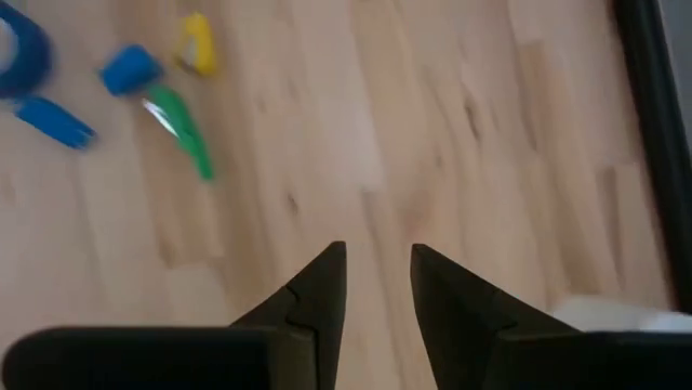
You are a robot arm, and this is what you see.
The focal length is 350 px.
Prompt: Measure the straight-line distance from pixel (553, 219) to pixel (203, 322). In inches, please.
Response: 11.3 inches

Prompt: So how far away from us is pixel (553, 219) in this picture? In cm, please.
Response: 29.1 centimeters

